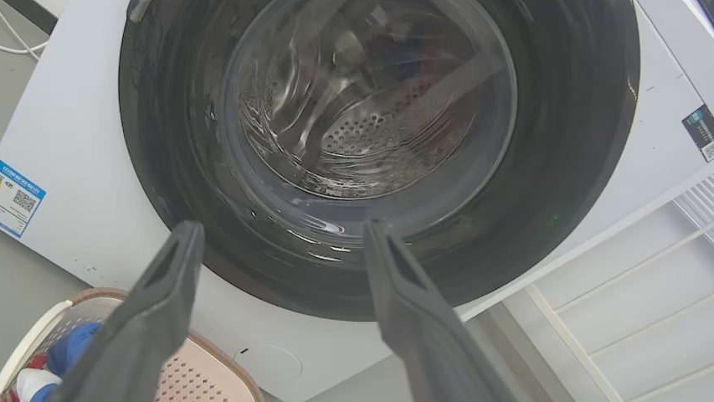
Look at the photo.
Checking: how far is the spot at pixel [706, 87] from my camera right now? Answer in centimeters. 44.6 cm
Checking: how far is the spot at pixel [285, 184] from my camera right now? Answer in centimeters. 53.0 cm
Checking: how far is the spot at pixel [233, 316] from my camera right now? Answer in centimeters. 59.4 cm
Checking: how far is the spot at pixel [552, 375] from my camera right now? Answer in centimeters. 188.9 cm
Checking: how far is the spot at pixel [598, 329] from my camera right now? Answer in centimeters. 186.8 cm
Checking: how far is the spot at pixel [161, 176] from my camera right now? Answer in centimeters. 42.6 cm
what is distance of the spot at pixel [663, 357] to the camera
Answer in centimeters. 174.4 cm
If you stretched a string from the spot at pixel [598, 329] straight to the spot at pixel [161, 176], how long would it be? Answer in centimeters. 197.1 cm
